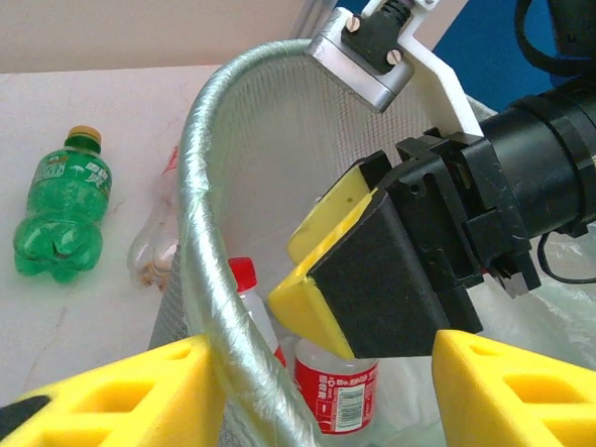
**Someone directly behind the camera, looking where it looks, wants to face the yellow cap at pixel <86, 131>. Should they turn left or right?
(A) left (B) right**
A

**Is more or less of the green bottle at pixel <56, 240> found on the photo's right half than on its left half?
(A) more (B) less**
B

